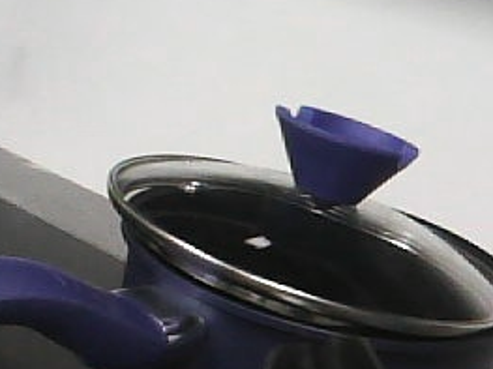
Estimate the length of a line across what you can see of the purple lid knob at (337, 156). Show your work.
True size ≈ 3.9 cm
Endpoints: (323, 203), (350, 119)
Size in the image = √((350 - 323)² + (203 - 119)²) = 88 px
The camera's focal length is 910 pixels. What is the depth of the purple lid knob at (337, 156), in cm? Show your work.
Depth = focal length × true size / size in the image = 910 × 3.9 / 88 = 40.3 cm
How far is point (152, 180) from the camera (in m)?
0.396
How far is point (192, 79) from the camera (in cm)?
78.4
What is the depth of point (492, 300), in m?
0.377
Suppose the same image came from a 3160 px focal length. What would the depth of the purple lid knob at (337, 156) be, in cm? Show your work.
Depth = focal length × true size / size in the image = 3160 × 3.9 / 88 = 140.0 cm
